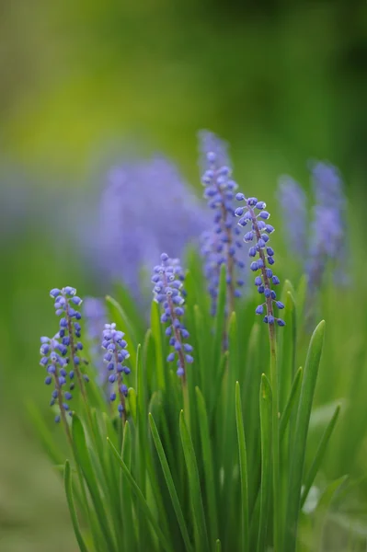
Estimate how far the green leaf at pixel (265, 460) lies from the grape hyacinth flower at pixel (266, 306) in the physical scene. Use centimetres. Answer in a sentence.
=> The real-world distance between the grape hyacinth flower at pixel (266, 306) and the green leaf at pixel (265, 460) is approximately 5.5 cm.
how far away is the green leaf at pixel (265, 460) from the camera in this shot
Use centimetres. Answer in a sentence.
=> The z-distance from the camera to the green leaf at pixel (265, 460) is 36.1 cm.
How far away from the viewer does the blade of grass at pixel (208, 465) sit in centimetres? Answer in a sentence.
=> The distance between the lens and the blade of grass at pixel (208, 465) is 37.6 cm.
